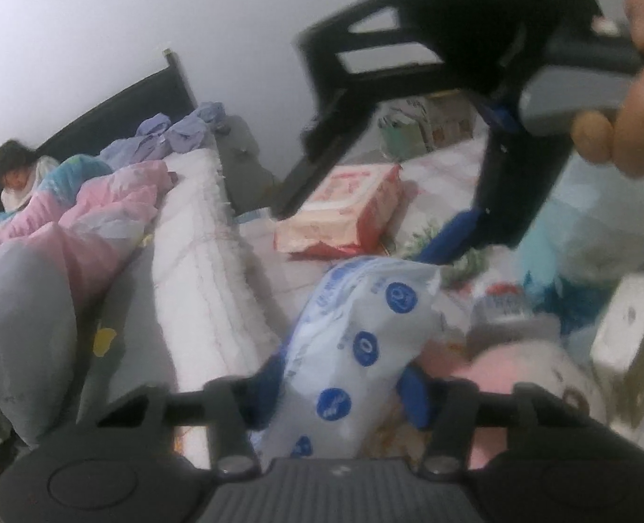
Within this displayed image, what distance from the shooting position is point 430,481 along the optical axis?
0.05 metres

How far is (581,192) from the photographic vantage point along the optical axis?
215 mm

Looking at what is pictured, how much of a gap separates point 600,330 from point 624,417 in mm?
58

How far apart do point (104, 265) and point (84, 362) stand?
6.37 inches

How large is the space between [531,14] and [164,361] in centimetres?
32.6

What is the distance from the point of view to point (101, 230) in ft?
1.56

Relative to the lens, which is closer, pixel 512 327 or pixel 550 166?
pixel 550 166

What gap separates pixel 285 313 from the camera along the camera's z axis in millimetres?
342

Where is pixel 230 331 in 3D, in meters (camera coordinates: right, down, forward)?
(-0.069, 0.051, 0.255)

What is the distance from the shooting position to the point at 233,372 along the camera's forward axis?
22.0 centimetres

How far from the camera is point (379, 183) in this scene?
41.8cm

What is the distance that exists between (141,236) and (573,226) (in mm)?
615

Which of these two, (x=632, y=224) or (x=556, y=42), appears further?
(x=632, y=224)

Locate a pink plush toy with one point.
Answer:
(525, 374)

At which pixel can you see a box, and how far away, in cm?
[628,341], 10.6 cm

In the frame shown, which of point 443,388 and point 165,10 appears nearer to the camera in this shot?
point 443,388

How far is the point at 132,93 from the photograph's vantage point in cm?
145.9

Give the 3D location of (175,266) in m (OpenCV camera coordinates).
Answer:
(-0.177, 0.004, 0.400)

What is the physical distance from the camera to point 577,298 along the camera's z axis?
0.21m
